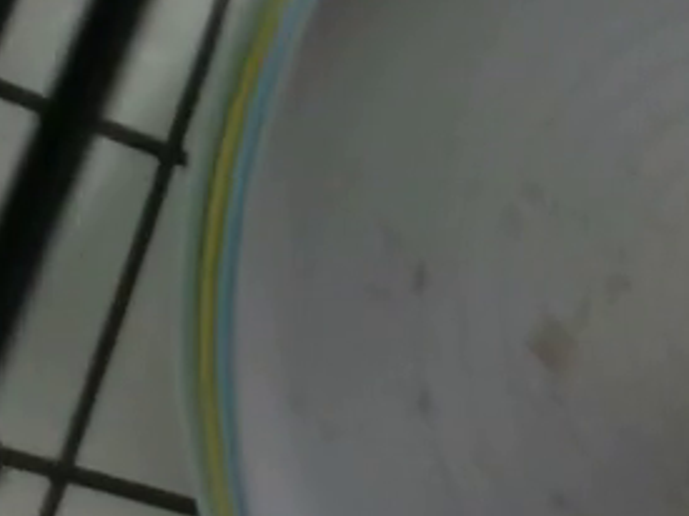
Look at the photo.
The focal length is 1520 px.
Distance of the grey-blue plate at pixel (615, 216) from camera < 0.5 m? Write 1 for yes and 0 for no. 1
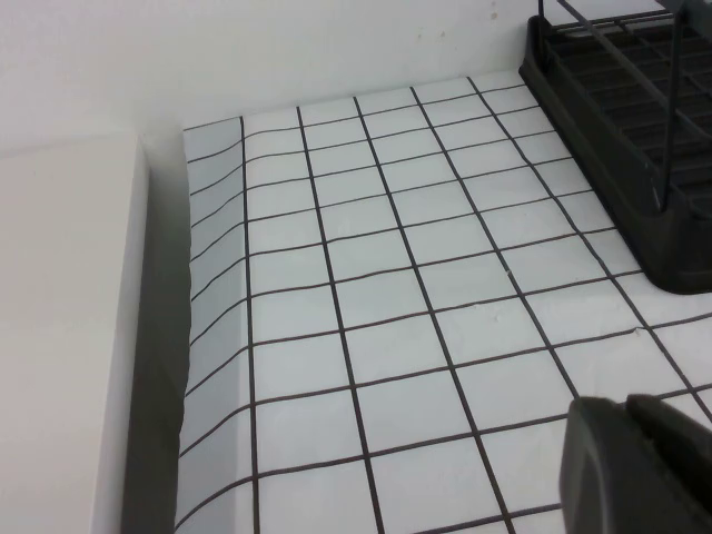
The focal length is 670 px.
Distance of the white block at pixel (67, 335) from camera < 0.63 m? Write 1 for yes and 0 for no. 1
